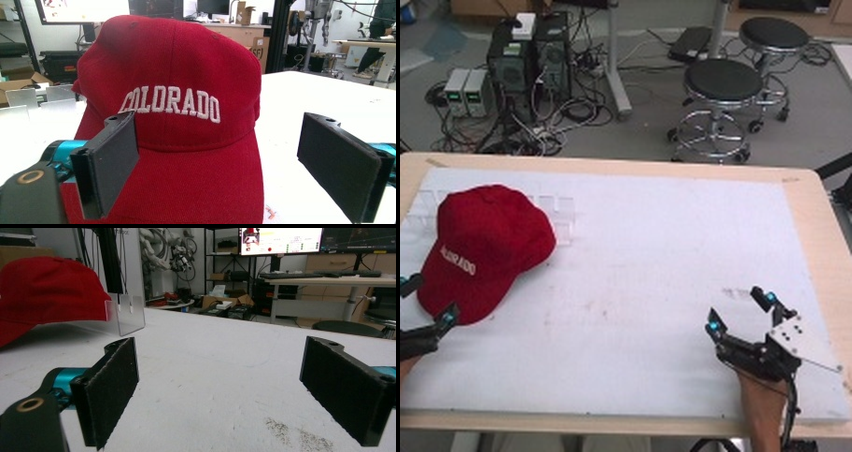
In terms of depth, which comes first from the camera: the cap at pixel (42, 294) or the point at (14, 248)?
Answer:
cap at pixel (42, 294)
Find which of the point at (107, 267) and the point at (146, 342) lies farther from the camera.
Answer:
point at (107, 267)
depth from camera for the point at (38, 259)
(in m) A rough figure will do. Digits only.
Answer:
0.4
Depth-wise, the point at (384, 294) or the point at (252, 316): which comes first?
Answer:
point at (384, 294)
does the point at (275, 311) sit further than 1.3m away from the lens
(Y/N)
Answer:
Y.
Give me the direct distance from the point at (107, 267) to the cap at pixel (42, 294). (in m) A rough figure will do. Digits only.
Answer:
1.0
